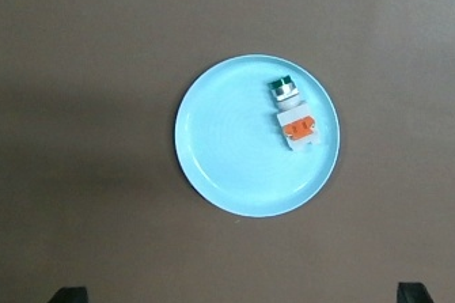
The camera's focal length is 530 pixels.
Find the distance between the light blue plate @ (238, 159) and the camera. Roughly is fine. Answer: approximately 60 centimetres
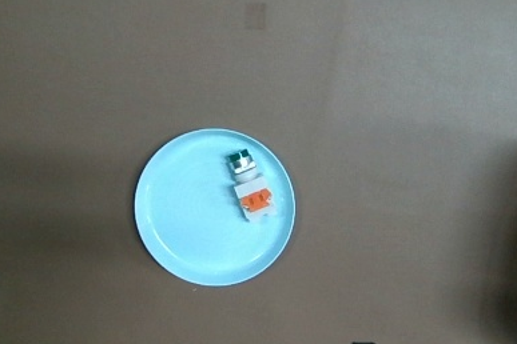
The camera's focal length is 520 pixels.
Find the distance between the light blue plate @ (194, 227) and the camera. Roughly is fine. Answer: approximately 61 centimetres
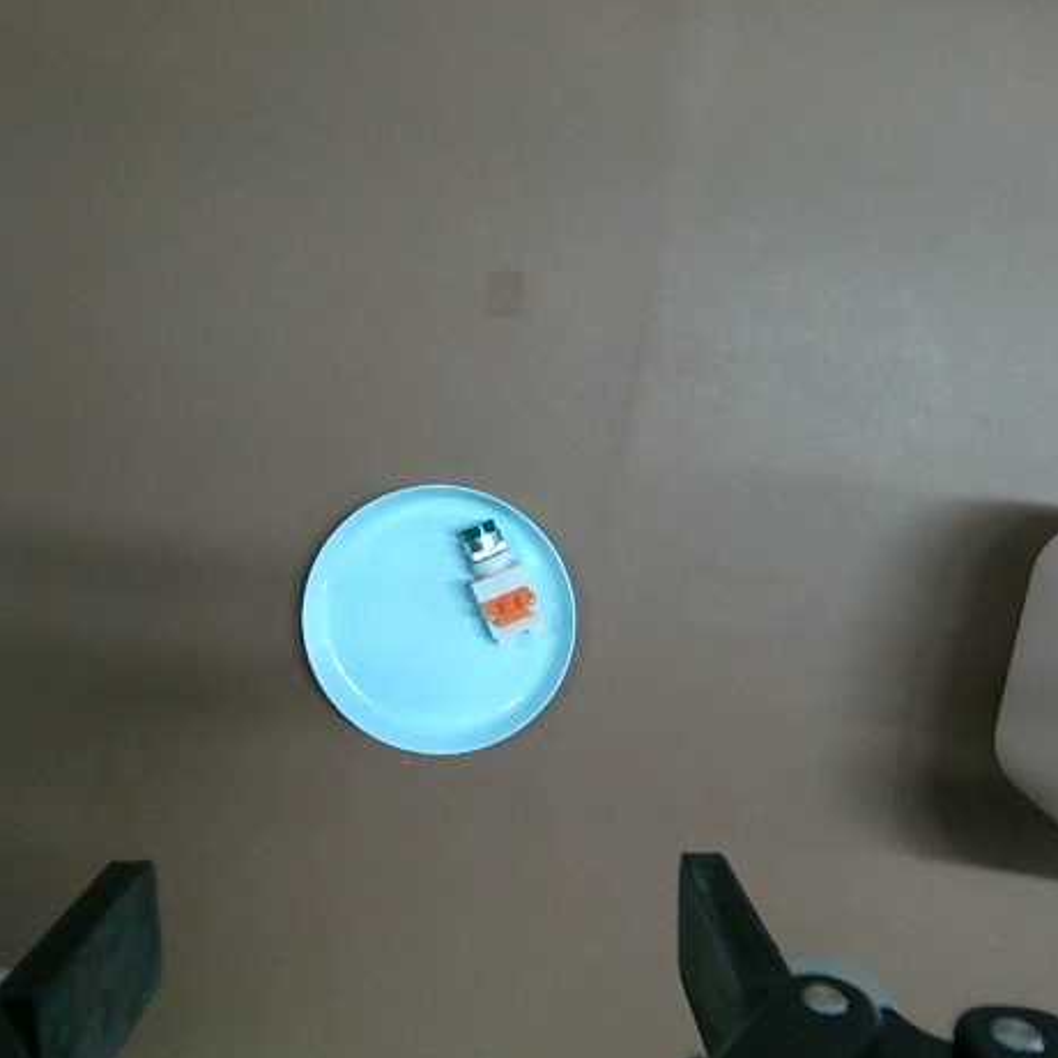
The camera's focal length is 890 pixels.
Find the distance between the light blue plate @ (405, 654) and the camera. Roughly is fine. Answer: approximately 62 centimetres
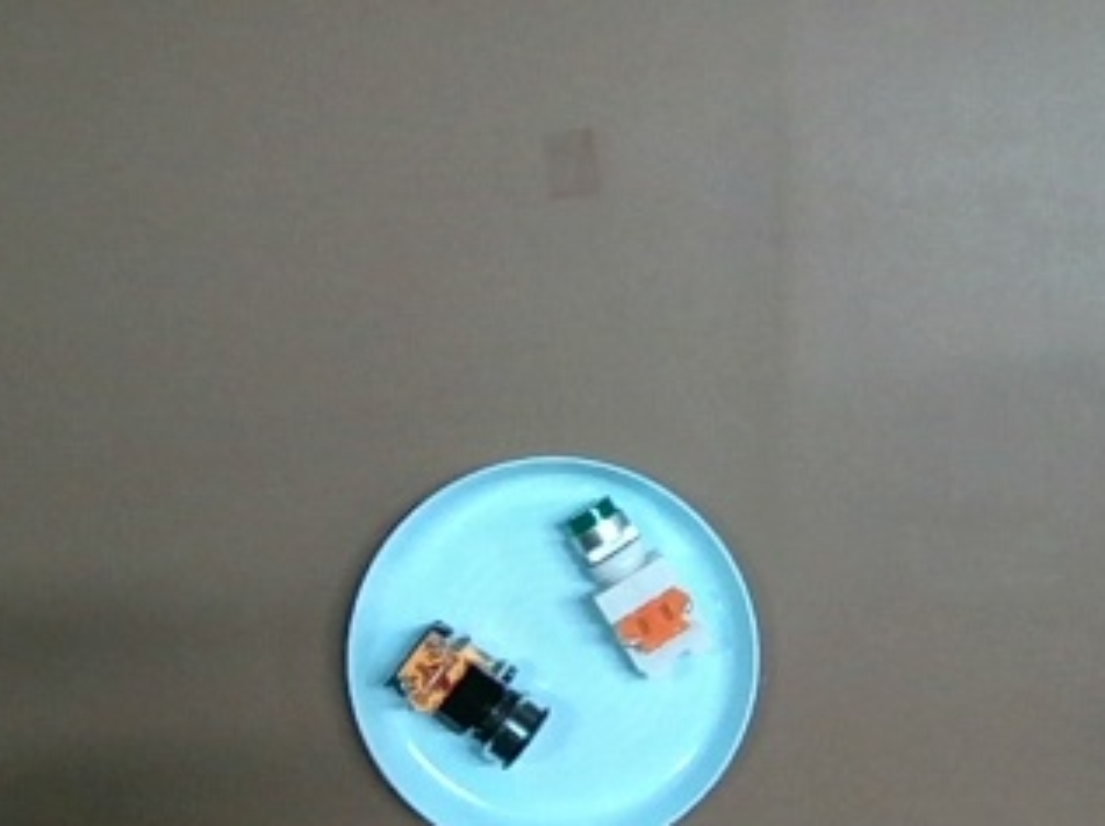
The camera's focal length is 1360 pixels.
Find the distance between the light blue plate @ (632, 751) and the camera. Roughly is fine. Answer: approximately 62 centimetres
